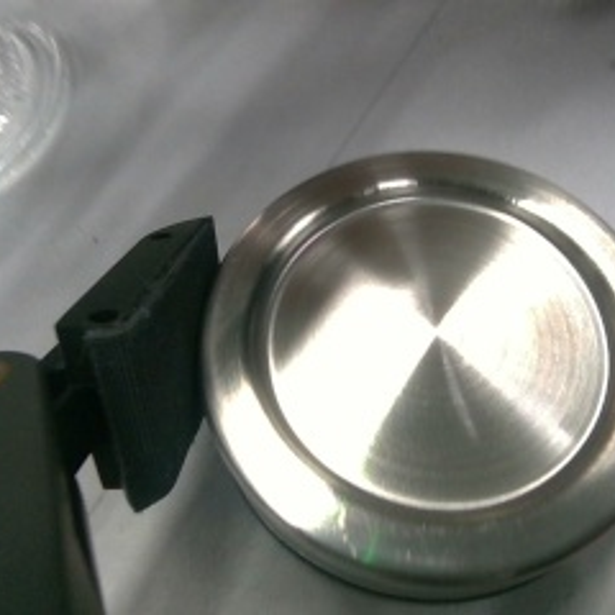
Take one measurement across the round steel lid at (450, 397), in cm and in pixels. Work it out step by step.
Actual size ≈ 6.5 cm
Edge pixels: (337, 170), (537, 571)
Apparent size = sqrt((537 - 337)^2 + (571 - 170)^2) = 448 px
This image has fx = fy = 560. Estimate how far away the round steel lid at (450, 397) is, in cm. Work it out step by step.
Depth = focal length * actual size / apparent size = 560 * 6.5 / 448 = 8.1 cm
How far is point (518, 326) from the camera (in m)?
0.082
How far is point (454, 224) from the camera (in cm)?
8.9
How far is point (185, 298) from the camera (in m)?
0.084
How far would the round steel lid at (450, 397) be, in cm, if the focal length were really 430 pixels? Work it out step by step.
Depth = focal length * actual size / apparent size = 430 * 6.5 / 448 = 6.2 cm
